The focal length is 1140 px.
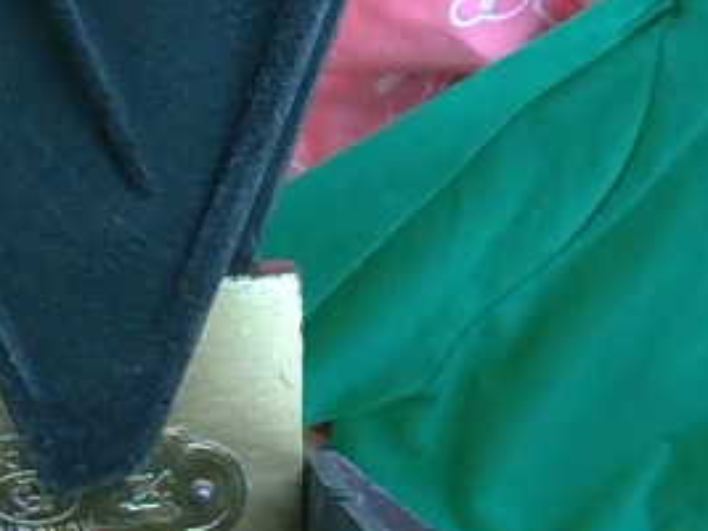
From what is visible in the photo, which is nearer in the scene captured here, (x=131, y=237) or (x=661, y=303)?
(x=131, y=237)

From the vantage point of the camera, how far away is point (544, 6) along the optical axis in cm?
42.4

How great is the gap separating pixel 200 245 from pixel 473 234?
303 millimetres

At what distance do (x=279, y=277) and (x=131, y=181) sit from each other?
0.100 feet

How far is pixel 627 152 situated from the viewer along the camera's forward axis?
392 millimetres

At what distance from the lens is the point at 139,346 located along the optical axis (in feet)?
0.389

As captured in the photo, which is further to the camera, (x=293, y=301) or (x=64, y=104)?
(x=293, y=301)

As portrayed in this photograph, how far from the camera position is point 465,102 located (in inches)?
14.77

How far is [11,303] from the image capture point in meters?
0.116

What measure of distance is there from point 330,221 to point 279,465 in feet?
0.853

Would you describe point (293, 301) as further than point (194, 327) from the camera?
Yes

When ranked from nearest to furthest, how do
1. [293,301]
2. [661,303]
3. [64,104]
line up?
[64,104] → [293,301] → [661,303]

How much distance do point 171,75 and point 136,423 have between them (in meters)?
0.037

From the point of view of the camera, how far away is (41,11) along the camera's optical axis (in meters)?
0.110

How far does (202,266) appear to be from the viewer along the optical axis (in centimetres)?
11.7

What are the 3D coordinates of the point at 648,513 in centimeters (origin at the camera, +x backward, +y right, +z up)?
(-58.4, 13.6, -12.0)

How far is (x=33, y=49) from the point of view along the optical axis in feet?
0.363

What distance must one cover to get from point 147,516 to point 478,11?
0.326m

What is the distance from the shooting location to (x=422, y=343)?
0.459m

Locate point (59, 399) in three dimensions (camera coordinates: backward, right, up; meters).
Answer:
(-0.119, -0.031, -0.014)

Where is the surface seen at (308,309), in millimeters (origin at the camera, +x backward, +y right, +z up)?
(-403, -17, -15)

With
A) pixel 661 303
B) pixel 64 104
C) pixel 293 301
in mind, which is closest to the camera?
pixel 64 104

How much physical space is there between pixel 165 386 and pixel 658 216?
0.326 metres
